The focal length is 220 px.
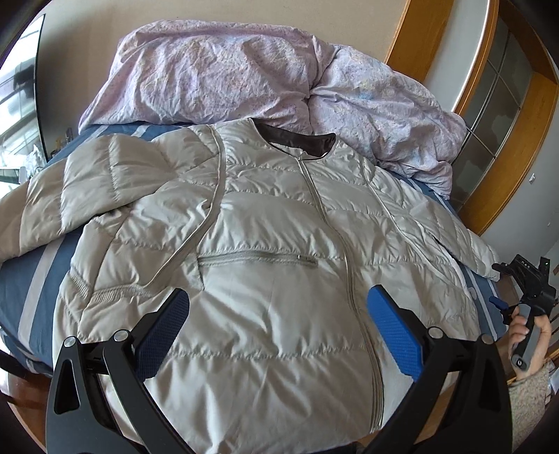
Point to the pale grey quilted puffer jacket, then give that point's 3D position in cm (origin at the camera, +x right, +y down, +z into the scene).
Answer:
[266,265], at (-1.1, 3.5, 18.8)

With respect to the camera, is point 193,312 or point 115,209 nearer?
point 193,312

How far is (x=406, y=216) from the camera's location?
358mm

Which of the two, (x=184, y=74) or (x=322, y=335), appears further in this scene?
(x=184, y=74)

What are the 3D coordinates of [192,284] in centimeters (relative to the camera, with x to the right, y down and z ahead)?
(-7.6, 5.1, 17.3)

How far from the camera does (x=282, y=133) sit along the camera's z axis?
42.9 centimetres

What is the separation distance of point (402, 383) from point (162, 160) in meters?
0.421

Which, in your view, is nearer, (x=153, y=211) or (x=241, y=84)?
(x=153, y=211)

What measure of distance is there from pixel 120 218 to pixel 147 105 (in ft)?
1.116

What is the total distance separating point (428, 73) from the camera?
1.472ft

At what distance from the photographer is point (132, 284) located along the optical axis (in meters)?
0.150

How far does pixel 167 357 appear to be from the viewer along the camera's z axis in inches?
4.47

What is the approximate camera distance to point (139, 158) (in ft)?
0.846

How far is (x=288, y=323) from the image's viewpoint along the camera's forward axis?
0.150m

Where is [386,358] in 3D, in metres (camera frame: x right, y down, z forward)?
(0.104, 0.127, 0.159)

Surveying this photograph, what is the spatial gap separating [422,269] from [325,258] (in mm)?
170

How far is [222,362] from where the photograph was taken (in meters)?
0.120

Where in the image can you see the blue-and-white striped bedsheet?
[24, 286]

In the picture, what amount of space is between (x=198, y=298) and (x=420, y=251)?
1.050 feet
